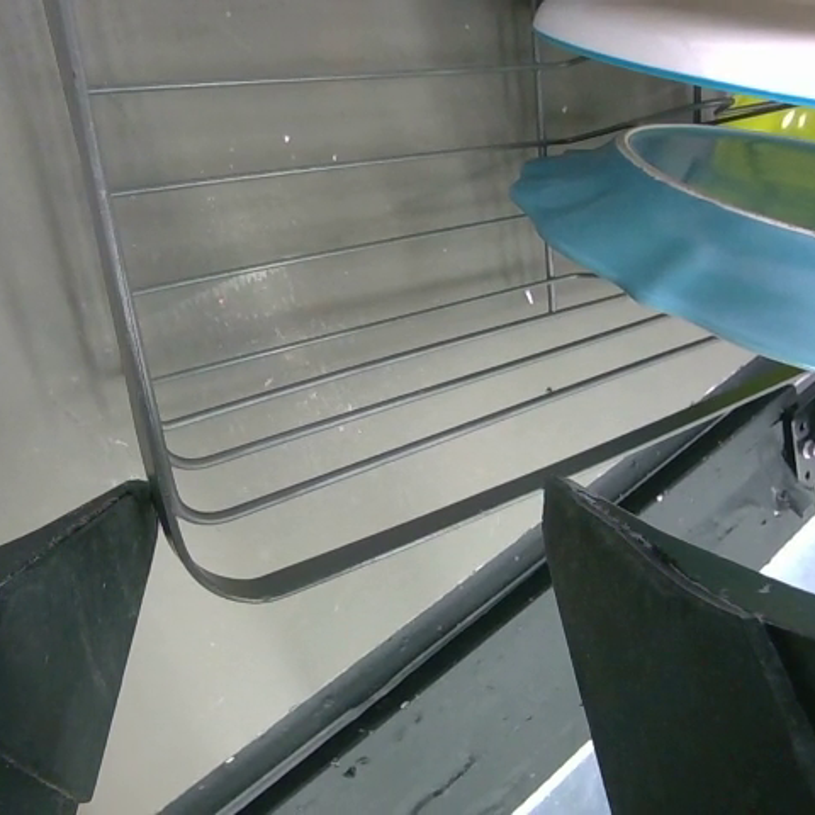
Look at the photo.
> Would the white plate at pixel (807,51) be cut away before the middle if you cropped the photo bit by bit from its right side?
yes
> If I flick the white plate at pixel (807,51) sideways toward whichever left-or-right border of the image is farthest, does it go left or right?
left
